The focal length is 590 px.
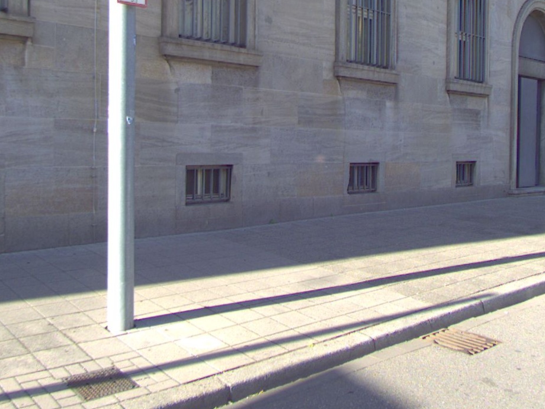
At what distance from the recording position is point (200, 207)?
8151 mm

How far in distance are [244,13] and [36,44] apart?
315 centimetres

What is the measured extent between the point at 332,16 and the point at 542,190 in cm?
797

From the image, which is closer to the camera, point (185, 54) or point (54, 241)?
point (54, 241)

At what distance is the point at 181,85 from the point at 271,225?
236cm

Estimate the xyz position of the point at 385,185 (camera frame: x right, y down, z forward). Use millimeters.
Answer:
(2084, -337, 10869)

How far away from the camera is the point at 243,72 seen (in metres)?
8.54

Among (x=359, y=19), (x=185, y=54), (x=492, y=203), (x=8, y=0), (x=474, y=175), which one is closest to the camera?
(x=8, y=0)

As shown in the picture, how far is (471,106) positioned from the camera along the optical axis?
12.6 m

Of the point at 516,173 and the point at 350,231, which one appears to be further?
the point at 516,173

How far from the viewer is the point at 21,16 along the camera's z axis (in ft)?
20.7

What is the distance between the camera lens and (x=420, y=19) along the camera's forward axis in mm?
11246

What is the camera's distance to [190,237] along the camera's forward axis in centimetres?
769

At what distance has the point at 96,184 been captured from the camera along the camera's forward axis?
7.19 meters

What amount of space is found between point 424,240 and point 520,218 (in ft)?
11.0

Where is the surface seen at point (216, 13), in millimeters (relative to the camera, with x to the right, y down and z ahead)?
(-826, -2706, 8454)

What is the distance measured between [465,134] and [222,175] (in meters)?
6.31

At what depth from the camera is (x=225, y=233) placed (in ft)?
26.6

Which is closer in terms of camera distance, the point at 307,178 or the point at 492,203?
the point at 307,178

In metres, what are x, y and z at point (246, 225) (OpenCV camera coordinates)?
(-0.38, 0.29, 8.68)

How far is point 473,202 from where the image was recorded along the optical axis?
1220 cm

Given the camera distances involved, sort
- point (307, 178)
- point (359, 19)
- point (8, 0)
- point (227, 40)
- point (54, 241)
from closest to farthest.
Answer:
point (8, 0)
point (54, 241)
point (227, 40)
point (307, 178)
point (359, 19)

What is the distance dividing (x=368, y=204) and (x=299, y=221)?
198 cm
